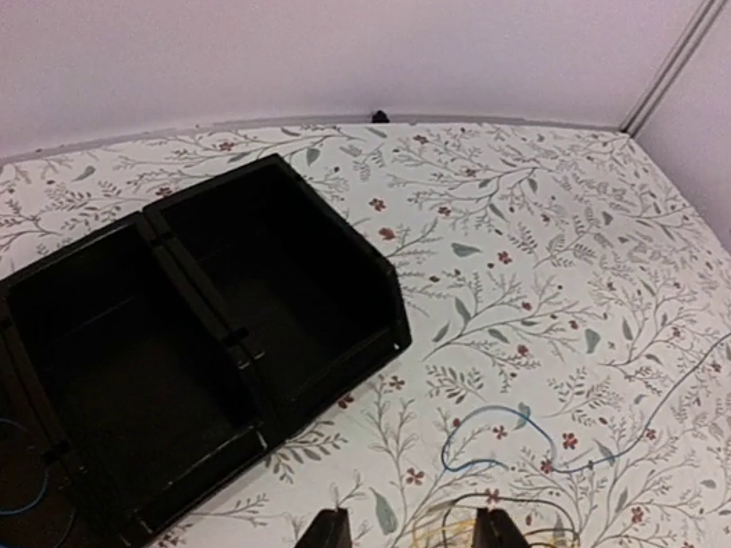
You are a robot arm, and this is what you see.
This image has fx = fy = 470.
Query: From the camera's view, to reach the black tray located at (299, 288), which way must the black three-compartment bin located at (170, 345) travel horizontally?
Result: Right
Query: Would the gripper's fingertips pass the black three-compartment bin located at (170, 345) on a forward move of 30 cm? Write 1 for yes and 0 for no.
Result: 1
